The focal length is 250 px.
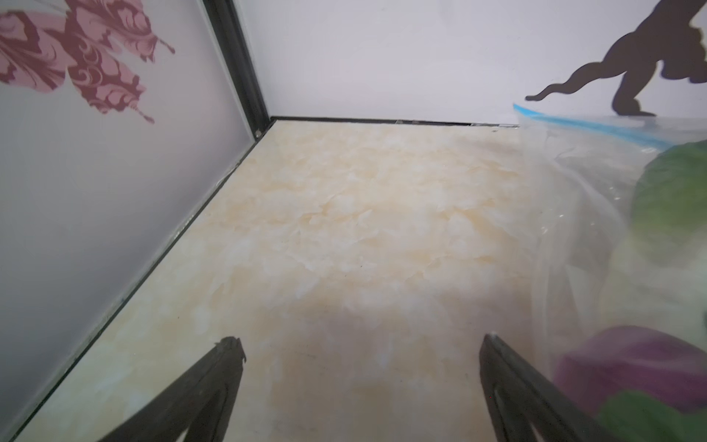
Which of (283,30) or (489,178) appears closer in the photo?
(489,178)

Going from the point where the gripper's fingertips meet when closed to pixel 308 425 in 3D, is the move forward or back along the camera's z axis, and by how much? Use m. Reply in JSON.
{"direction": "forward", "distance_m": 0.060}

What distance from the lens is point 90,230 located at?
24.5 centimetres

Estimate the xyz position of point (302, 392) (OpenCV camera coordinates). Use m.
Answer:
(-0.037, 0.114, 0.166)

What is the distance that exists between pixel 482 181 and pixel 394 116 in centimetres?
20.7

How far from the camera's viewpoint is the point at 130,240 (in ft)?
0.919

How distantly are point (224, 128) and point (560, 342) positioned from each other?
0.482 meters

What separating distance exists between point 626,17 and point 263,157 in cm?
50.8

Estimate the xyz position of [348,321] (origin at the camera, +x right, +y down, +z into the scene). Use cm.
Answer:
(-0.7, 8.2, 19.5)

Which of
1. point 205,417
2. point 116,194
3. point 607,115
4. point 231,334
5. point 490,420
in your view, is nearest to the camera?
point 205,417

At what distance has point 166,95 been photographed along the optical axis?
1.014 feet

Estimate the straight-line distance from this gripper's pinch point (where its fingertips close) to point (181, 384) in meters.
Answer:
0.055

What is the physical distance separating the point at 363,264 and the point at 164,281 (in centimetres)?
18.8

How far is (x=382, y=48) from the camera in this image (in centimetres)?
37.6

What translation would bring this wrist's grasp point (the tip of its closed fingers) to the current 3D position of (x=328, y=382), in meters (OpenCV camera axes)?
(-0.019, 0.059, 0.074)

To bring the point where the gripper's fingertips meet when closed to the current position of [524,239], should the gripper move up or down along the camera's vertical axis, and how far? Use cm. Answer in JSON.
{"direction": "up", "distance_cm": 2.5}

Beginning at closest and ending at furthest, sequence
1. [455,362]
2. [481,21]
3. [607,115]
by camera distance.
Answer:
[455,362]
[481,21]
[607,115]

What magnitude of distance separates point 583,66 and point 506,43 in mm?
116

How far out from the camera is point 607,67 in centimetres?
34.5

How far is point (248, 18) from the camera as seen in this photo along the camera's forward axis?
1.247ft

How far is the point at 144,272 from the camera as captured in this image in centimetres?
29.7

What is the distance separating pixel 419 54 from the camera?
37.2cm

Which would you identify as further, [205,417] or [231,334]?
[231,334]

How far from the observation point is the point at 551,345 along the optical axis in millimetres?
175

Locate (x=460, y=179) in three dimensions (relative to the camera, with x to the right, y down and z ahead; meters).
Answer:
(0.126, -0.035, 0.300)

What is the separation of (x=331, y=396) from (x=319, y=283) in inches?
3.15

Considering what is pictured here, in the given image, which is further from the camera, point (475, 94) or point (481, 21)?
point (475, 94)
